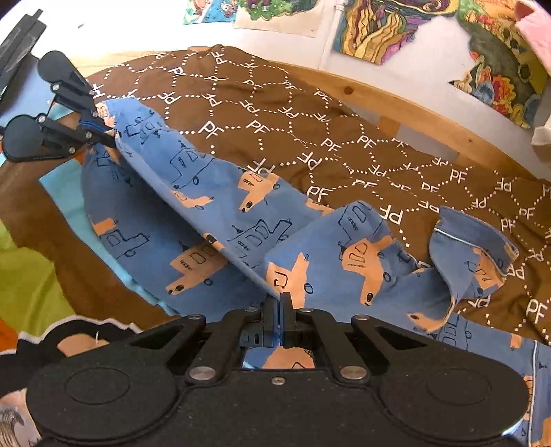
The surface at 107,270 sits twenty-one centimetres from the camera.
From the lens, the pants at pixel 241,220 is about twenty-eight centimetres away.
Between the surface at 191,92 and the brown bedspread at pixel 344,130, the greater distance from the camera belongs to the brown bedspread at pixel 344,130.
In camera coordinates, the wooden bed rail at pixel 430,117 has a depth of forty-three centimetres.
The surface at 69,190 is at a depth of twenty-three centimetres.
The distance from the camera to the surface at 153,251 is twenty-four centimetres.
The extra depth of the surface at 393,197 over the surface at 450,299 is ten centimetres.
